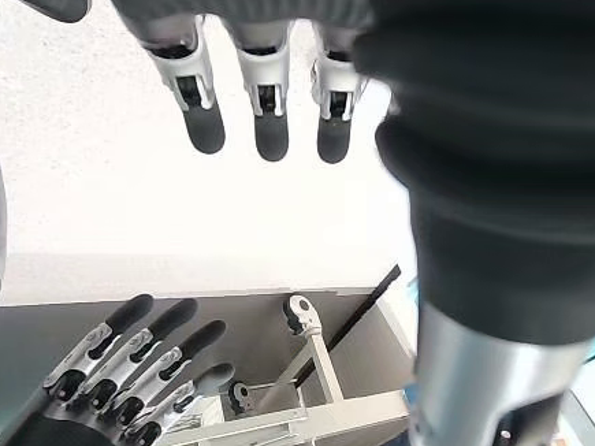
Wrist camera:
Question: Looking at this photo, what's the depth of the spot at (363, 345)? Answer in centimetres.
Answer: The camera is 176.1 centimetres from the spot at (363, 345).

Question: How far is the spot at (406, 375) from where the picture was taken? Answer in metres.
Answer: Its depth is about 1.576 metres.

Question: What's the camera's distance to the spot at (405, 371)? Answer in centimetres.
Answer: Estimated at 158.4 centimetres.

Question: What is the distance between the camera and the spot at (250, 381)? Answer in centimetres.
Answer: Estimated at 182.0 centimetres.

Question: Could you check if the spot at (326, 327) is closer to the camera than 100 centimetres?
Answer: no

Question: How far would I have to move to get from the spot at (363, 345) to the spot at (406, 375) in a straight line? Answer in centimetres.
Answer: It's about 24.0 centimetres.

